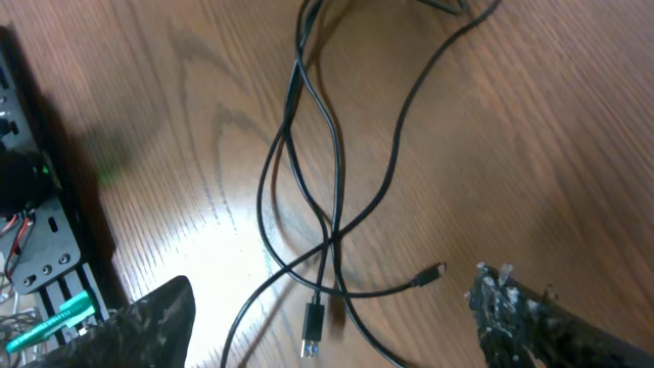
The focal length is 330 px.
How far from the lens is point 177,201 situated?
325mm

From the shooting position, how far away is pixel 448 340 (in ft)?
0.915

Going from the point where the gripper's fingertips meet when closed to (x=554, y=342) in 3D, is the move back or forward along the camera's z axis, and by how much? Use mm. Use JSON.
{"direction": "back", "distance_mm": 31}

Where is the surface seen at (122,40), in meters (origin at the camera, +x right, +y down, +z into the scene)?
(-0.221, -0.156, 0.360)

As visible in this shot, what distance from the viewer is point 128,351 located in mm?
67

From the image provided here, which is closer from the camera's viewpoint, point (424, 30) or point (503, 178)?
point (503, 178)

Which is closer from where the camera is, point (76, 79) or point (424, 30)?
point (424, 30)

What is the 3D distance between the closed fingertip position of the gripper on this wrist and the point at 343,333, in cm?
21.8

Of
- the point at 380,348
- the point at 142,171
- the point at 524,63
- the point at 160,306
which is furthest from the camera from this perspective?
the point at 142,171

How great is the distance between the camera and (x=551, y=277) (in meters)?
0.278

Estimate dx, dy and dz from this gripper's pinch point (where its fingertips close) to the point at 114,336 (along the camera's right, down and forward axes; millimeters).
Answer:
(-40, -5, -32)

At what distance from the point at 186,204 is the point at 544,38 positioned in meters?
0.376

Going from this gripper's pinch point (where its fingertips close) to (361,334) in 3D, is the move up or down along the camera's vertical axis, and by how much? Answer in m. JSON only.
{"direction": "down", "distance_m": 0.098}

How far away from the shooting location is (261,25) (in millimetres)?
344

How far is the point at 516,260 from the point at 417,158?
0.121 m

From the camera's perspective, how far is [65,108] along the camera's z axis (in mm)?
355

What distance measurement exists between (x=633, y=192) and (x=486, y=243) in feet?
0.427

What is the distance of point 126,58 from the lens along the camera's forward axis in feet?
1.169

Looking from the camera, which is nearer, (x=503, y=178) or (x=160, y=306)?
(x=160, y=306)

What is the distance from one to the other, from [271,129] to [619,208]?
0.316 meters

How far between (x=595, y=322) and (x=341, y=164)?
0.248 m

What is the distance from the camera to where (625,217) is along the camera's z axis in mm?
278

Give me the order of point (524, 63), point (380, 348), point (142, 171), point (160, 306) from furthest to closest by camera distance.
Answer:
point (142, 171) > point (524, 63) > point (380, 348) > point (160, 306)

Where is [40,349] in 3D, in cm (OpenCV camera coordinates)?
(-25.3, 14.9, 29.4)

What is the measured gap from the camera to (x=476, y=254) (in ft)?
0.942

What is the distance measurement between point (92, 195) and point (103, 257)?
0.064 meters

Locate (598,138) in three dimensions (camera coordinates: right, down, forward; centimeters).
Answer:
(24.2, -3.9, 29.0)
